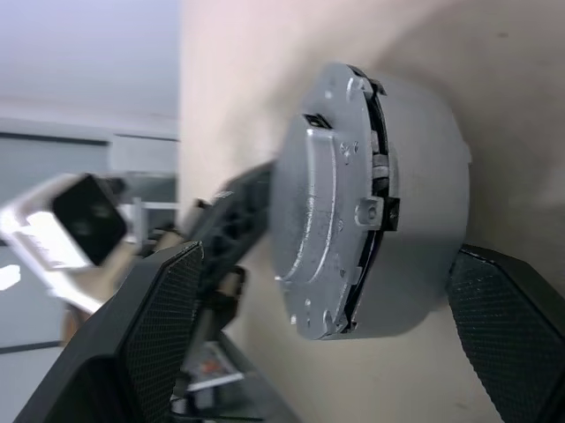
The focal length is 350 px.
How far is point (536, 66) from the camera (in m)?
0.09
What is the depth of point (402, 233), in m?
0.08
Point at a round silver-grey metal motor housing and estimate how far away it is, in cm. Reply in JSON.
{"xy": [369, 187], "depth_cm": 8.0}
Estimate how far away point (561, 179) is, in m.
0.08
